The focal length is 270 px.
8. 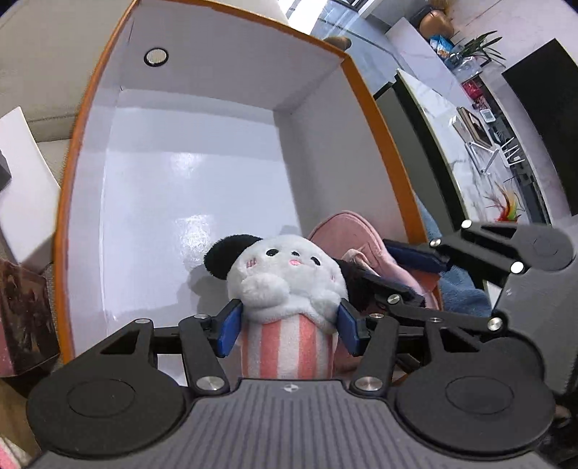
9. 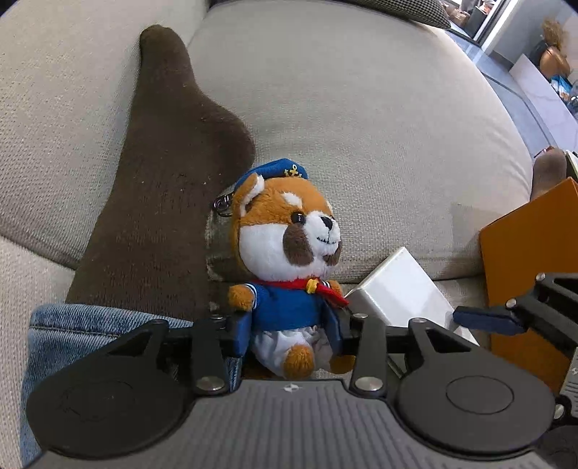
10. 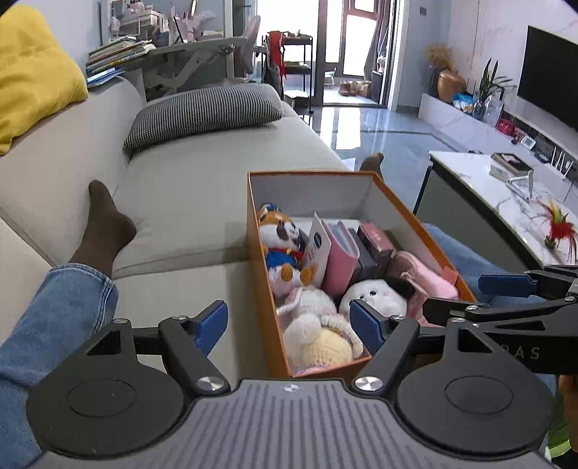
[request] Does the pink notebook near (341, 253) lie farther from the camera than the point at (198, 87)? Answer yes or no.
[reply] No.
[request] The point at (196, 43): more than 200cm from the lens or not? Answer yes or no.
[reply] No.
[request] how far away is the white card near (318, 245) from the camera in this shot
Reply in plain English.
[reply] In this image, the depth of the white card near (318, 245) is roughly 32.8cm.
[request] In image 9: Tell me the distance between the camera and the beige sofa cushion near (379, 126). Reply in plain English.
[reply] The estimated depth of the beige sofa cushion near (379, 126) from the camera is 24.4cm.
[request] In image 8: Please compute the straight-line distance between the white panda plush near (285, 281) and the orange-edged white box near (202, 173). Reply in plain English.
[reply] The segment joining the white panda plush near (285, 281) and the orange-edged white box near (202, 173) has a length of 13.6cm.
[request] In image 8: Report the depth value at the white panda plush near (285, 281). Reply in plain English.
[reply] The white panda plush near (285, 281) sits 13.6cm from the camera.
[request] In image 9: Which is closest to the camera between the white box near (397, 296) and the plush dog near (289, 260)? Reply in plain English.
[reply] Of the white box near (397, 296) and the plush dog near (289, 260), the lower depth value goes to the plush dog.
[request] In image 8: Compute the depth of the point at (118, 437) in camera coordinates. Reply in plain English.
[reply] From where the picture was taken, the point at (118, 437) is about 3.6cm away.
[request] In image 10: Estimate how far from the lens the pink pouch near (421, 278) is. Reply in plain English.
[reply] Along the camera's viewing axis, the pink pouch near (421, 278) is 28.9cm out.
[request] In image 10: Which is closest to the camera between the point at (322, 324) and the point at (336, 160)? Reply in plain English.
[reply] Of the point at (322, 324) and the point at (336, 160), the shallower in depth is the point at (322, 324).
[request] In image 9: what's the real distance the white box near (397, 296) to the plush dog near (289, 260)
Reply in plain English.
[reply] The segment joining the white box near (397, 296) and the plush dog near (289, 260) has a length of 8.4cm.
